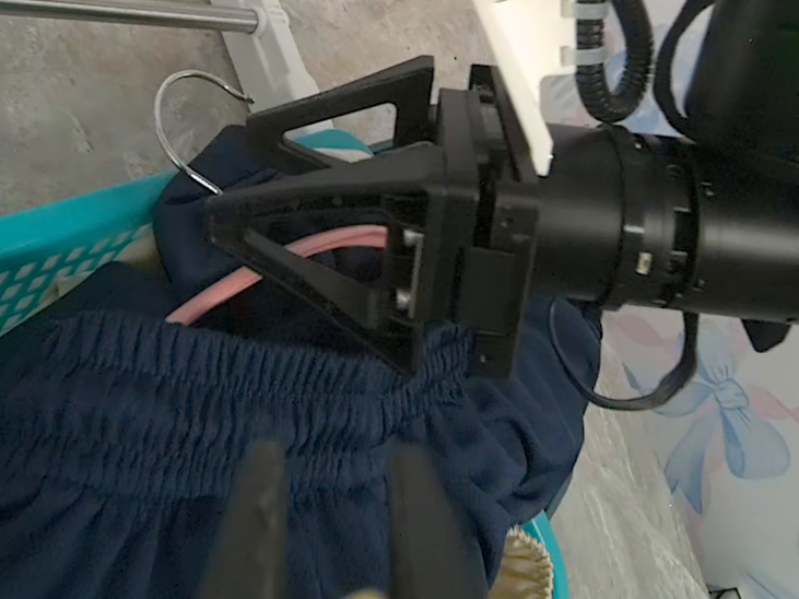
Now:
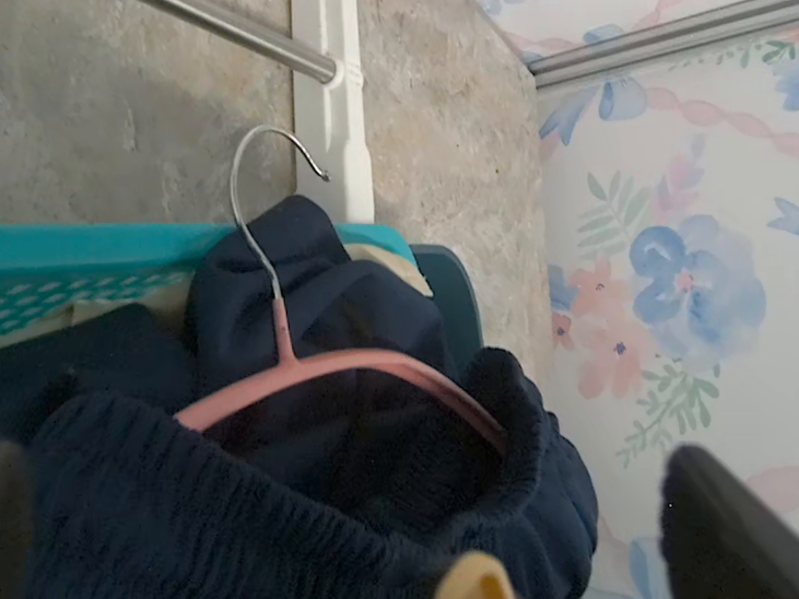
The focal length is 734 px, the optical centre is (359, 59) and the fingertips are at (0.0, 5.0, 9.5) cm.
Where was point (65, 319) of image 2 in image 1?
[51, 298]
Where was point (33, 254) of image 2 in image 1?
[2, 242]
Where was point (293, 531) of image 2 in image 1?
[272, 373]
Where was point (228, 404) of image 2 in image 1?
[206, 302]
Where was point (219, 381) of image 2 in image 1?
[194, 291]
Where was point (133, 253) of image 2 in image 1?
[93, 218]
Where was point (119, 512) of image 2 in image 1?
[109, 396]
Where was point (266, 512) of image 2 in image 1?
[242, 364]
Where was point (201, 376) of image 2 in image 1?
[179, 294]
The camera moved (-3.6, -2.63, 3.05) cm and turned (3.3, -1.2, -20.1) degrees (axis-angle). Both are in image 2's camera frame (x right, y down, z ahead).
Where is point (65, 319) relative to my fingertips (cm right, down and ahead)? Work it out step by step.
Match in image 1: (51, 298)
Lens distortion: small
With the camera's turn undone = (51, 298) rotated by (-3.3, 1.2, 20.1) degrees = (-7, 223)
Shift in y = 223 − 319 = -96 px
Pixels from centre = 223 − 59 = 164 px
Depth = (focal length × move down − pixels from centre × move ahead) ÷ shift = (734 × (-2.63) − 164 × 3.05) ÷ (-96) = (-1930.42 − 500.2) ÷ (-96) = -2430.62 ÷ (-96) = 25.3 cm
Right of the camera ≈ -10.1 cm
Down from the camera ≈ 8.4 cm
From the fingertips = (right, down, depth) − fingertips = (-10.1, 8.4, 25.3) − (0.0, 5.0, 9.5) = (-10.1, 3.4, 15.8) cm
Between the fingers? no
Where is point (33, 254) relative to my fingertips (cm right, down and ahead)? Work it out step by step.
Match in image 1: (2, 242)
Lens distortion: small
With the camera's turn undone = (2, 242) rotated by (-3.3, 1.2, 20.1) degrees = (-32, 152)
Shift in y = 152 − 254 = -102 px
Pixels from centre = 152 − 59 = 93 px
Depth = (focal length × move down − pixels from centre × move ahead) ÷ shift = (734 × (-2.63) − 93 × 3.05) ÷ (-102) = (-1930.42 − 283.65) ÷ (-102) = -2214.07 ÷ (-102) = 21.7 cm
Right of the camera ≈ -9.6 cm
Down from the camera ≈ 5.4 cm
From the fingertips = (right, down, depth) − fingertips = (-9.6, 5.4, 21.7) − (0.0, 5.0, 9.5) = (-9.6, 0.4, 12.2) cm
Between the fingers? no
